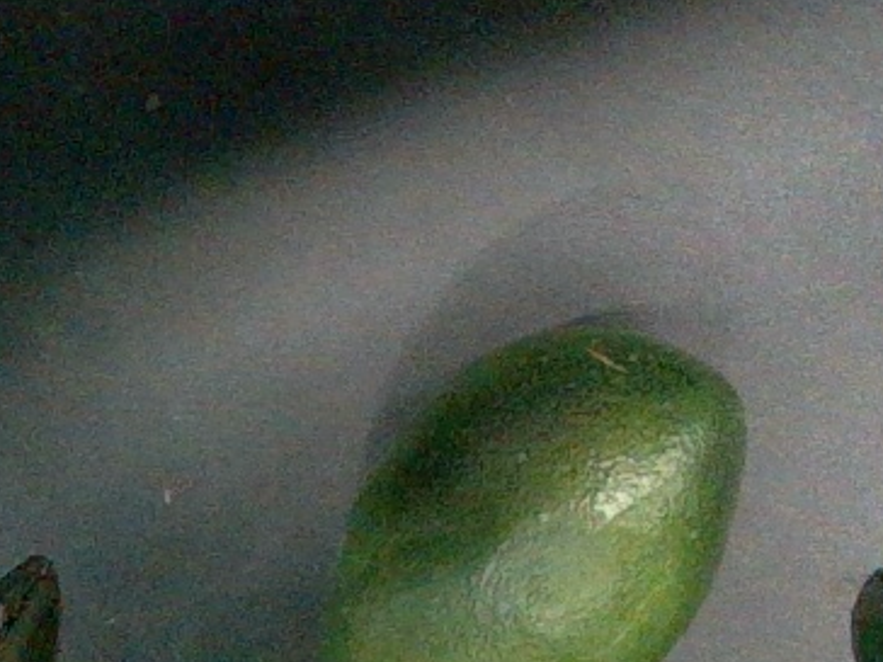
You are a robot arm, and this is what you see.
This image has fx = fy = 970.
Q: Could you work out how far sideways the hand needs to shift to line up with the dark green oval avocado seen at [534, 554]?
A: The side offset from the fingertips to the dark green oval avocado seen at [534, 554] works out to 1.4 cm right.
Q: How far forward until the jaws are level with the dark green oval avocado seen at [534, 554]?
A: Measured along the approach axis, the fingertips are short of the dark green oval avocado seen at [534, 554] by 2.7 cm.
